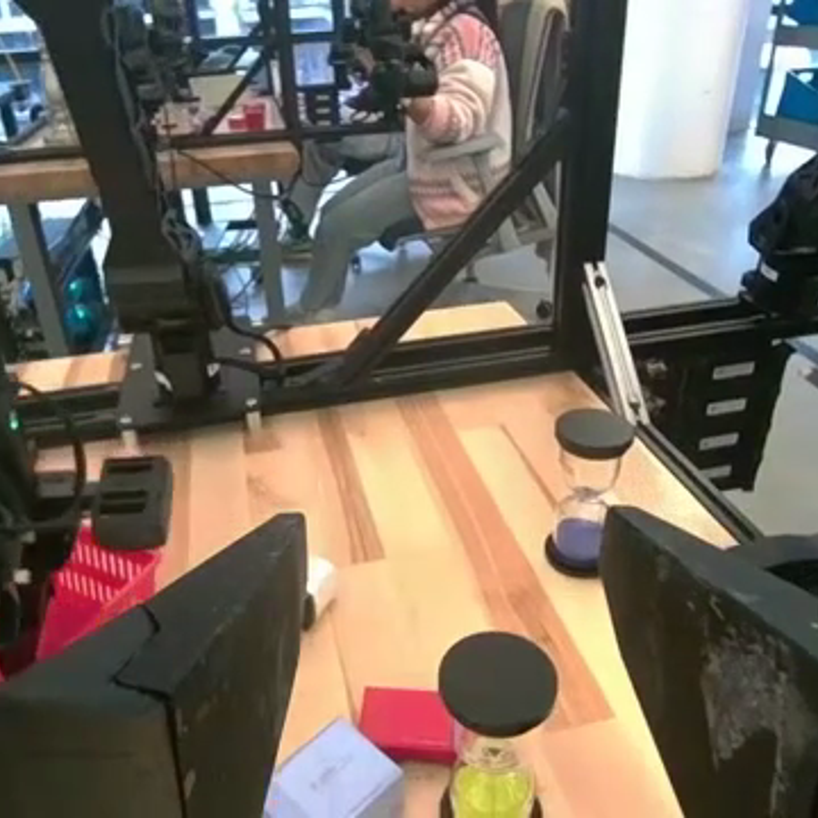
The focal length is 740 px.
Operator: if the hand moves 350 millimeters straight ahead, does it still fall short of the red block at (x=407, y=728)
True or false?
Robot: false
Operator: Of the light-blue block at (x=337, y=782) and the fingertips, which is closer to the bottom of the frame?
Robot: the light-blue block at (x=337, y=782)
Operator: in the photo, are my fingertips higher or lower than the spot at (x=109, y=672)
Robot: higher
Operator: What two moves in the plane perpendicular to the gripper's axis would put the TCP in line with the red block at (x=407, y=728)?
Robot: left: 0.5 centimeters and down: 21.2 centimeters
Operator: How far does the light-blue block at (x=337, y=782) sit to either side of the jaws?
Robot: left: 3.7 centimeters
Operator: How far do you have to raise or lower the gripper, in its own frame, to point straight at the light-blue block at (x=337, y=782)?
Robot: down: 21.0 centimeters
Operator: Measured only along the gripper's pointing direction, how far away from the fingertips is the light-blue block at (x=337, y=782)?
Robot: 15.5 centimeters
